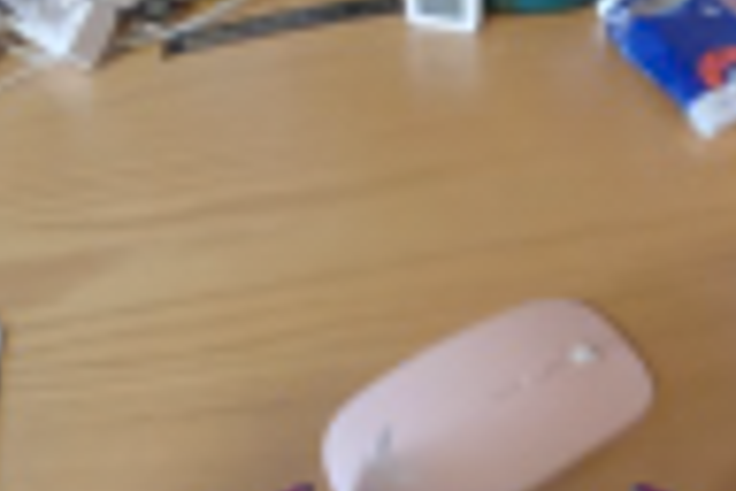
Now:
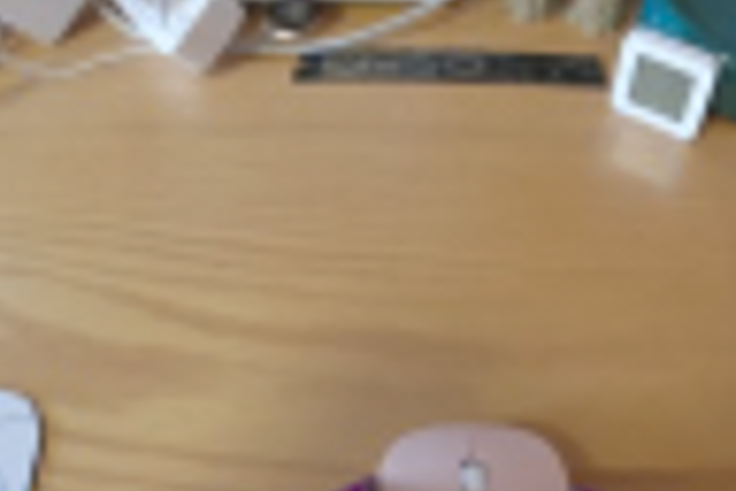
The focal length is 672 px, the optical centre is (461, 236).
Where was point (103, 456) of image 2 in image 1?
[49, 333]
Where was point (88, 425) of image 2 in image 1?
[36, 317]
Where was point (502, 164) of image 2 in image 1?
[326, 76]
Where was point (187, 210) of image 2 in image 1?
[94, 159]
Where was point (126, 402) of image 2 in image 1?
[63, 292]
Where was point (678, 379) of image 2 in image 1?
[478, 185]
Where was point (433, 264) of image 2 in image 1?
[280, 149]
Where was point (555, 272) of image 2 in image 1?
[373, 135]
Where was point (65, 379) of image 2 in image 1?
[15, 292]
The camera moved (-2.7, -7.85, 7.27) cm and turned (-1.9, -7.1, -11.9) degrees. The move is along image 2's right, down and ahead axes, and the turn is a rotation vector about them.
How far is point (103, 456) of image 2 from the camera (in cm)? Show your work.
Same point in image 1: (49, 333)
Lens distortion: too large to triangulate
Estimated depth ≈ 20.4 cm
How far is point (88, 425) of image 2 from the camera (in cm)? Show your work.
Same point in image 1: (36, 317)
Lens distortion: too large to triangulate
Estimated depth ≈ 21.0 cm
